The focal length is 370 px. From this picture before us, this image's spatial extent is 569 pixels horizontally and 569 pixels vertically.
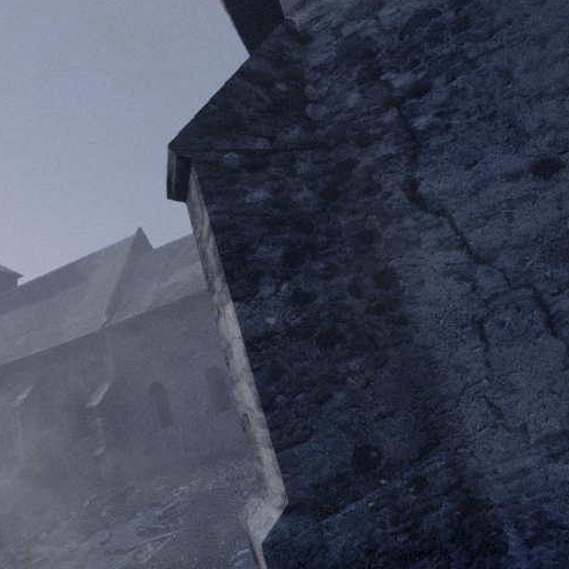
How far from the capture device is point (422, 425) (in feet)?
8.54

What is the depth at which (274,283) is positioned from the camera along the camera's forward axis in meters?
2.51

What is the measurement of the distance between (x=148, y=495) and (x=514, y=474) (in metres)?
14.1

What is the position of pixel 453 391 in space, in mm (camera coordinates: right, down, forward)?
(1174, 749, 2592)

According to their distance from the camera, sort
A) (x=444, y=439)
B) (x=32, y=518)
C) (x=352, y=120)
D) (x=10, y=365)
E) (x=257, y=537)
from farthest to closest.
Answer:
(x=10, y=365), (x=32, y=518), (x=352, y=120), (x=444, y=439), (x=257, y=537)

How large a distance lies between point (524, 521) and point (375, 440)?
1057 millimetres

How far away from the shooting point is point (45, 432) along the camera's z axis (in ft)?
56.0

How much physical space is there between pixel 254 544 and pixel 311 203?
7.53 ft

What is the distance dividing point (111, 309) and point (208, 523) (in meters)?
12.0

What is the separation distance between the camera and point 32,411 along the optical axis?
1685 cm

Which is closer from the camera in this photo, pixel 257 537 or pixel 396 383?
pixel 257 537

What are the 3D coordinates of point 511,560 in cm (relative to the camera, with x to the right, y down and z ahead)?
(144, 175, 237)

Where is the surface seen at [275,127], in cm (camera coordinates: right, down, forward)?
(-8, -126, 295)

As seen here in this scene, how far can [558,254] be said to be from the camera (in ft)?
8.30

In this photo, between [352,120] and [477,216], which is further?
[352,120]

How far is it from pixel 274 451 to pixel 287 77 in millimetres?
2897

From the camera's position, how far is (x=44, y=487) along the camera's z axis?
1620 cm

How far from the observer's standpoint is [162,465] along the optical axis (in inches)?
616

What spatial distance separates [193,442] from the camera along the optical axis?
50.5ft

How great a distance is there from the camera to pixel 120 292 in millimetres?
18635

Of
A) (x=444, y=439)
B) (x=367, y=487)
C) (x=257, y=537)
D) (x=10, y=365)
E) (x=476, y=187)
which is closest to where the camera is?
(x=257, y=537)

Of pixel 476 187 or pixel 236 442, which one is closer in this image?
pixel 476 187

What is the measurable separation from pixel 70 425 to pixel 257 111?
18.6 metres
